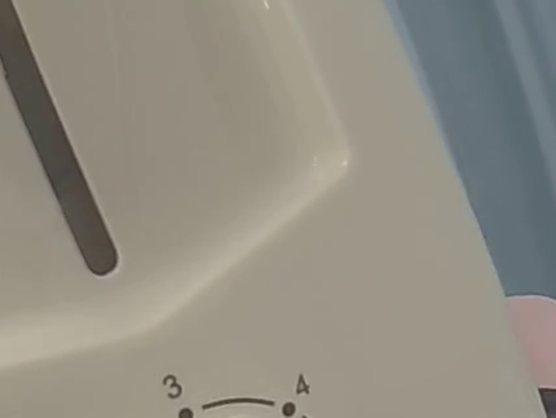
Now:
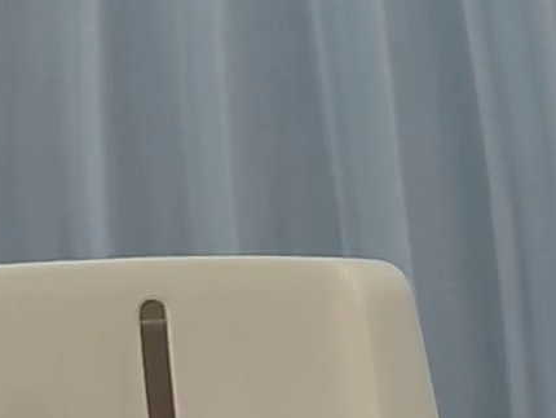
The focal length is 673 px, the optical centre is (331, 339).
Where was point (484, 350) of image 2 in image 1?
[484, 47]
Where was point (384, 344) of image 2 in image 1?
out of view
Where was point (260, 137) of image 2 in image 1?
out of view
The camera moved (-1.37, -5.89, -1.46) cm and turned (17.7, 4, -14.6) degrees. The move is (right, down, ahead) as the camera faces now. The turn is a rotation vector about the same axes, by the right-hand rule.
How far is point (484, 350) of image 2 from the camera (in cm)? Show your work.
Match in image 1: (484, 47)
Lens distortion: too large to triangulate
Depth: about 74.3 cm
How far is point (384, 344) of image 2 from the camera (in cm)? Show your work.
Match in image 1: out of view, so can't triangulate
Depth: about 12.6 cm
